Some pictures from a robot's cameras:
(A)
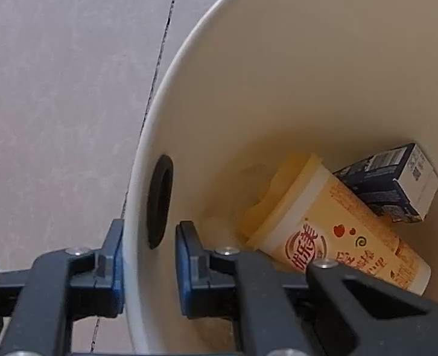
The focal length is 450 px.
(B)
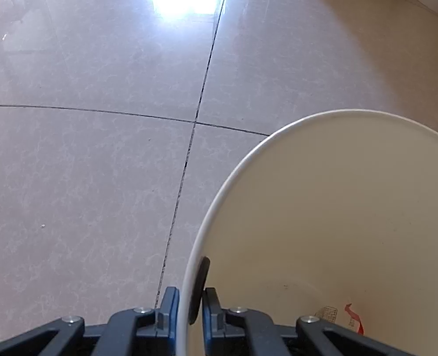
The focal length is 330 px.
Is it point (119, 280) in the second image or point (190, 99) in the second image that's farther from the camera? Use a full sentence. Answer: Between point (119, 280) in the second image and point (190, 99) in the second image, the object deeper in the scene is point (190, 99) in the second image.
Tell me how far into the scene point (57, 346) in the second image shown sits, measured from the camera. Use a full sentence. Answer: Seen from the camera, point (57, 346) in the second image shown lies at a depth of 70 millimetres.
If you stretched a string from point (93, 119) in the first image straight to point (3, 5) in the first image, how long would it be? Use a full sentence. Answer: The segment joining point (93, 119) in the first image and point (3, 5) in the first image has a length of 171 millimetres.
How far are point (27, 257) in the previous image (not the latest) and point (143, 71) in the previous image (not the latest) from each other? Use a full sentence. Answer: distance from point (27, 257) in the previous image (not the latest) to point (143, 71) in the previous image (not the latest) is roughly 195 millimetres
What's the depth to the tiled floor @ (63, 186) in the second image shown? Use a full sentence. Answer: The tiled floor @ (63, 186) in the second image shown sits 394 millimetres from the camera.
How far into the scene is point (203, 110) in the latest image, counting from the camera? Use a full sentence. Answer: Point (203, 110) in the latest image appears at a camera distance of 488 millimetres.
